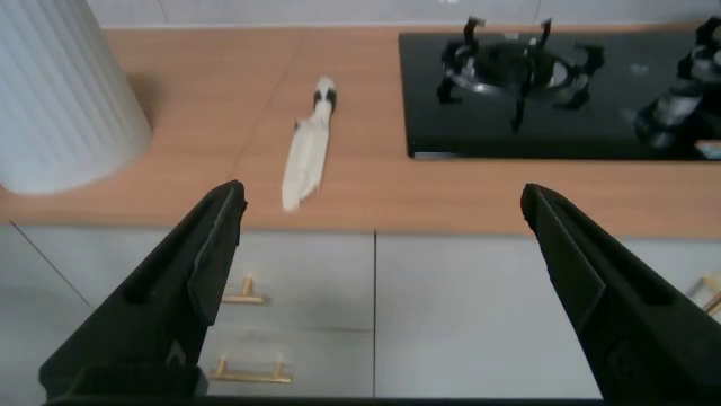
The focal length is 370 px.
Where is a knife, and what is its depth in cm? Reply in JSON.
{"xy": [306, 158], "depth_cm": 41.5}
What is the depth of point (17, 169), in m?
0.37
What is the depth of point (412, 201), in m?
0.39
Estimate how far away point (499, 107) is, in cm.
52.2
